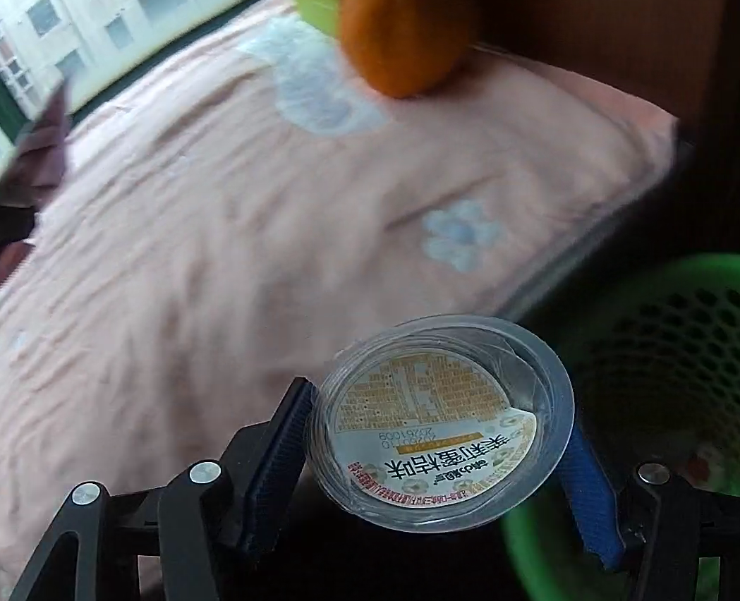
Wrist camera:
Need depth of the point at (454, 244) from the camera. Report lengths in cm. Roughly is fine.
Roughly 22 centimetres.
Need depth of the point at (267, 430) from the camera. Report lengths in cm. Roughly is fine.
Roughly 9 centimetres.
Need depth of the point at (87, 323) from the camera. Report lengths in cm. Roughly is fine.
Roughly 28 centimetres.
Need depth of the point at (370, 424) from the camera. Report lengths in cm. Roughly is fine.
Roughly 11 centimetres.
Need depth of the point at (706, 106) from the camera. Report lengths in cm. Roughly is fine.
Roughly 18 centimetres.
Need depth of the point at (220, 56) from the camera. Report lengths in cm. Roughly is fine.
Roughly 51 centimetres.
